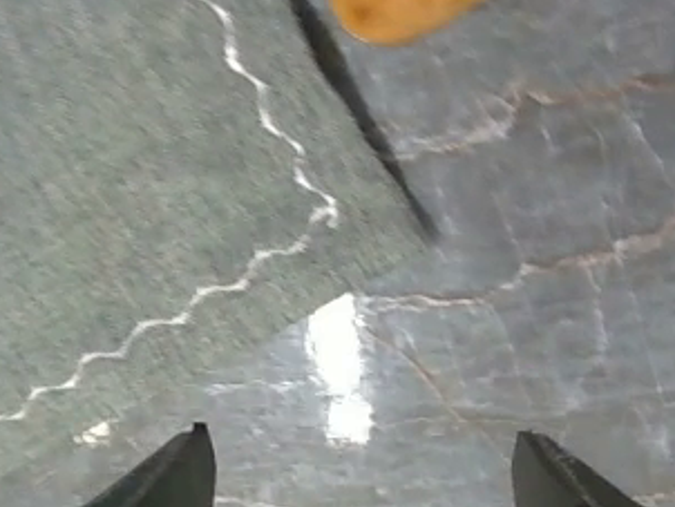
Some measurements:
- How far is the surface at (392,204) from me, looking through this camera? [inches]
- Its depth is about 8.7 in.
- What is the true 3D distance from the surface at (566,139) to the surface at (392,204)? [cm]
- Somewhere around 4.5 cm.
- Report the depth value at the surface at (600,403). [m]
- 0.221 m or so.
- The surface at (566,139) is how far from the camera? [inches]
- Its depth is about 8.1 in.
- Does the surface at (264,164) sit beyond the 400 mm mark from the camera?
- No.
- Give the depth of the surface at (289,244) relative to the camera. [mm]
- The camera is 235 mm from the surface at (289,244).
